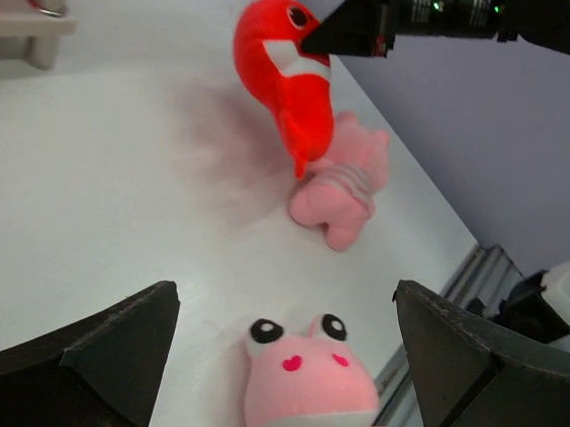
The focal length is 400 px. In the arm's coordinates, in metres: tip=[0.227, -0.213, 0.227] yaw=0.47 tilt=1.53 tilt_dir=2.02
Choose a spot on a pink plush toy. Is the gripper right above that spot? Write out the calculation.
Pink plush toy: at (311, 398)
Where the gripper would land: (134, 409)
Offset right in the image ~ 0.108 m
Offset up in the image ~ 0.008 m
Image right, in the arm's axes = (cos(yaw), sin(yaw)) = (cos(0.47), sin(0.47)) = (0.892, 0.453)
Image up, in the arm's axes = (-sin(yaw), cos(yaw)) = (-0.453, 0.892)
Move = offset right * image right + offset up * image up = 0.108 * (0.892, 0.453) + 0.008 * (-0.453, 0.892) = (0.093, 0.056) m
New position = tip + move = (0.227, -0.213) + (0.093, 0.056) = (0.320, -0.157) m
Length of the move = sqrt(0.093**2 + 0.056**2) = 0.109 m
Lined up (within 0.02 m)? 0.109 >= 0.02, so no
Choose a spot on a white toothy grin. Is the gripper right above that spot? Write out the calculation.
White toothy grin: at (284, 54)
Where the gripper would land: (134, 409)
Offset right in the image ~ 0.036 m
Offset up in the image ~ 0.325 m
Image right, in the arm's axes = (cos(yaw), sin(yaw)) = (cos(0.47), sin(0.47)) = (0.892, 0.453)
Image up, in the arm's axes = (-sin(yaw), cos(yaw)) = (-0.453, 0.892)
Move = offset right * image right + offset up * image up = 0.036 * (0.892, 0.453) + 0.325 * (-0.453, 0.892) = (-0.115, 0.306) m
New position = tip + move = (0.227, -0.213) + (-0.115, 0.306) = (0.112, 0.093) m
Length of the move = sqrt((-0.115)**2 + 0.306**2) = 0.327 m
Lined up (within 0.02 m)? 0.327 >= 0.02, so no
